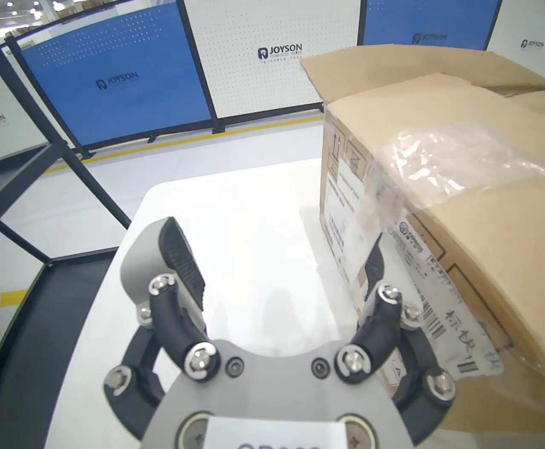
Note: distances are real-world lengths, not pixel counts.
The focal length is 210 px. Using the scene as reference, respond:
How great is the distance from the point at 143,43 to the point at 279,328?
257.1 centimetres

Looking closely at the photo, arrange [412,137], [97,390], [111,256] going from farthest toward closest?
[111,256]
[97,390]
[412,137]

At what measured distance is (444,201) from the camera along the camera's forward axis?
9.0cm

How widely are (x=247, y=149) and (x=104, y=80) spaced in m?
1.515

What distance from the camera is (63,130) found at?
6.659 ft

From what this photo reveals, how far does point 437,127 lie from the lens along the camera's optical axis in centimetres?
12.3

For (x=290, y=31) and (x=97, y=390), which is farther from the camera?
(x=290, y=31)

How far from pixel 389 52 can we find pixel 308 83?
2340 millimetres

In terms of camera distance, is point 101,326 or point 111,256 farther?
point 111,256

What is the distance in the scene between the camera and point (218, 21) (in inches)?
65.92

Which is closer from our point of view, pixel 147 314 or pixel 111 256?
pixel 147 314

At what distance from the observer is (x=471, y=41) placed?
194.1cm

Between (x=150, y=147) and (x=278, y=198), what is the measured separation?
252.7 centimetres

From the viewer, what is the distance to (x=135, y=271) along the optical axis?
7.8cm

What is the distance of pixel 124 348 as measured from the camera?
215mm

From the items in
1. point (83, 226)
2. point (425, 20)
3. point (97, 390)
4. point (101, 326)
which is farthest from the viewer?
point (425, 20)

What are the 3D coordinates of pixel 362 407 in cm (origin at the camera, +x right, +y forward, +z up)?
(2.1, 4.8, -4.6)

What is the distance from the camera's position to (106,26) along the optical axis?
1.532 metres

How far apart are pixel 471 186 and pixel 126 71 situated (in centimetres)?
270.2

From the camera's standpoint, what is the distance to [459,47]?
6.513ft

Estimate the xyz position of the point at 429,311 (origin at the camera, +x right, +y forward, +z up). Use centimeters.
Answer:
(7.9, 10.1, -4.5)

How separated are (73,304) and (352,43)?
2.813 m

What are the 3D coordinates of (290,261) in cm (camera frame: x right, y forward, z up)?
(1.8, 26.9, -4.8)
